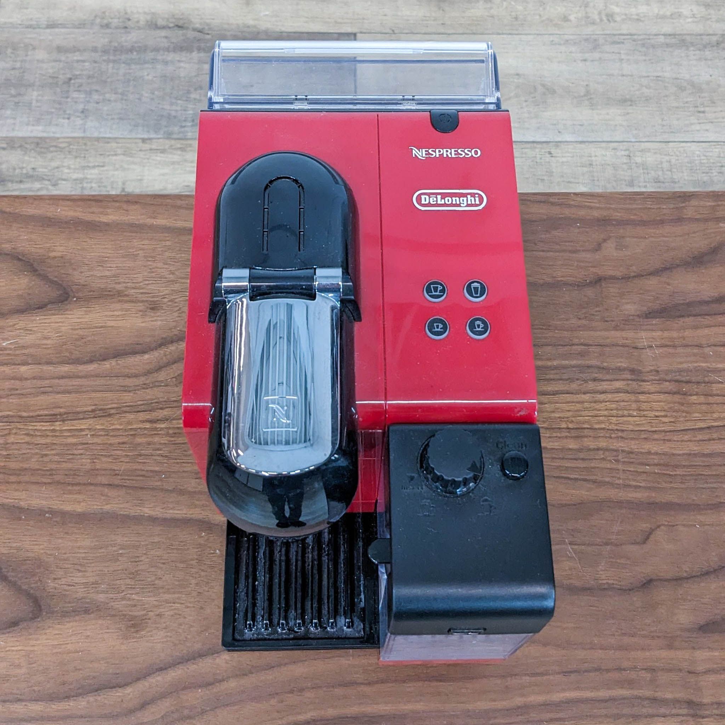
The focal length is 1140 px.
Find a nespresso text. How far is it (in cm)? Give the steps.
Pixel: (444, 153)
Endpoints: (412, 152), (480, 154)
Apparent size = √((480 − 412)² + (154 − 152)²) = 68 px
Physical size ≈ 3.6 cm
Distance = focal length × physical size ÷ apparent size = 1140 × 3.6 ÷ 68 = 60.4 cm
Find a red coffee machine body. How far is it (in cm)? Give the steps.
Pixel: (391, 374)
Endpoints: (318, 43), (404, 657)
Apparent size = √((404 − 318)² + (657 − 43)²) = 620 px
Physical size ≈ 30.9 cm
Distance = focal length × physical size ÷ apparent size = 1140 × 30.9 ÷ 620 = 56.8 cm
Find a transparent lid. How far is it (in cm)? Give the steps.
Pixel: (352, 75)
Endpoints: (211, 75), (496, 75)
Apparent size = 496 − 211 = 285 px
Physical size ≈ 16.8 cm
Distance = focal length × physical size ÷ apparent size = 1140 × 16.8 ÷ 285 = 67.2 cm
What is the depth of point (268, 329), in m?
0.533
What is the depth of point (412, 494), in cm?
54.1
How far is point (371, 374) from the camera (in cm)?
56.2
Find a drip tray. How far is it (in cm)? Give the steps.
Pixel: (301, 589)
Endpoints: (224, 603), (377, 576)
Apparent size = √((377 − 224)² + (603 − 576)²) = 155 px
Physical size ≈ 8.5 cm
Distance = focal length × physical size ÷ apparent size = 1140 × 8.5 ÷ 155 = 62.5 cm
